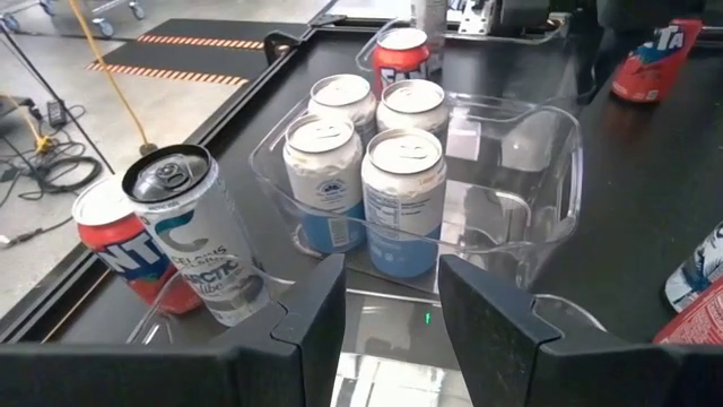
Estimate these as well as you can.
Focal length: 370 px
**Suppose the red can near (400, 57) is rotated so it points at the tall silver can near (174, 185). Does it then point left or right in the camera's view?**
left

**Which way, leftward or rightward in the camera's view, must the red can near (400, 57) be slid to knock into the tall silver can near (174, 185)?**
leftward

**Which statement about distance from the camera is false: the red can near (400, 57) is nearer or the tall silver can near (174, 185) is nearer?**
the red can is nearer

